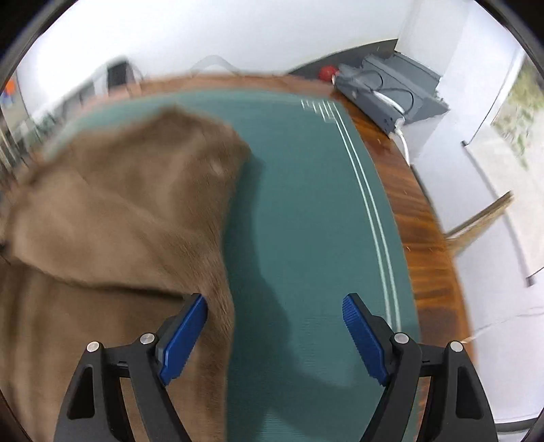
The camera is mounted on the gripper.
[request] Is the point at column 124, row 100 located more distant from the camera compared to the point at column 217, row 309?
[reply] Yes.
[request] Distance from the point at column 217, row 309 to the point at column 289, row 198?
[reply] 0.145 metres.
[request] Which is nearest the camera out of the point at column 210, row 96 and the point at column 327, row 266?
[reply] The point at column 327, row 266.
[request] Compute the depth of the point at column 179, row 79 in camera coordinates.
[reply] 0.410 metres.
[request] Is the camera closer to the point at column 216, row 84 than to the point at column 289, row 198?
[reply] No.
